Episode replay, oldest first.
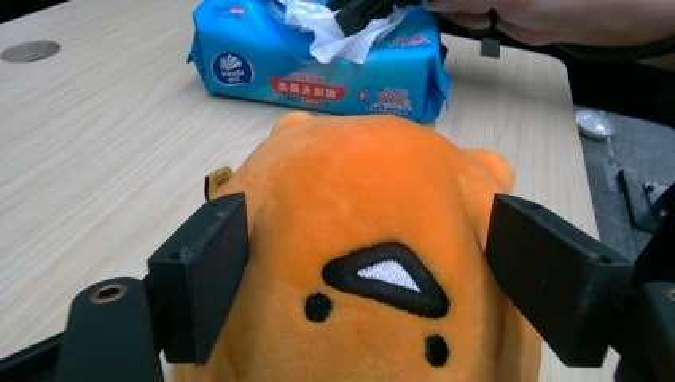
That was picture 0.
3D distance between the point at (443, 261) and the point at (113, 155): 251 mm.
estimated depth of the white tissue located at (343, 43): 246 mm.
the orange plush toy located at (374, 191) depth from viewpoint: 86 mm.
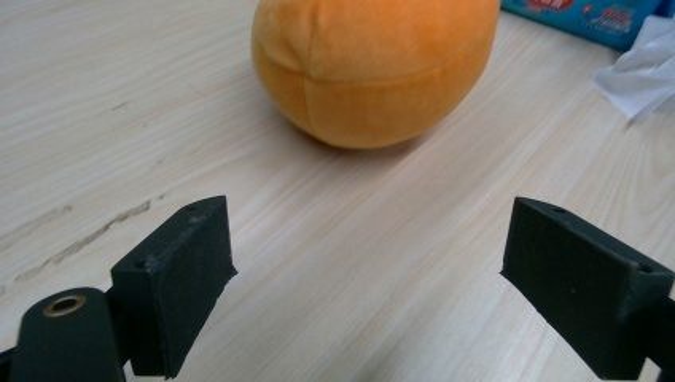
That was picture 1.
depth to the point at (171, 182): 188 mm.
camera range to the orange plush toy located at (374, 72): 143 mm.
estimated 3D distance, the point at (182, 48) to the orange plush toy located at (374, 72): 190 mm.
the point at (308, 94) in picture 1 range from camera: 153 mm.
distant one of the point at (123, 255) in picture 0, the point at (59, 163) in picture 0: The point at (59, 163) in picture 0.
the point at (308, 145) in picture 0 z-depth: 95 mm.
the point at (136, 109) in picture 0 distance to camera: 285 mm.
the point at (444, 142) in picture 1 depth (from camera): 224 mm.
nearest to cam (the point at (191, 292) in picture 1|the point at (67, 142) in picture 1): The point at (191, 292) in picture 1.
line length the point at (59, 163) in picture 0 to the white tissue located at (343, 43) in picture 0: 215 mm.
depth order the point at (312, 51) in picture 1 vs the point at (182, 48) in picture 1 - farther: The point at (182, 48) in picture 1.
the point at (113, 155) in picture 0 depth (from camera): 246 mm.
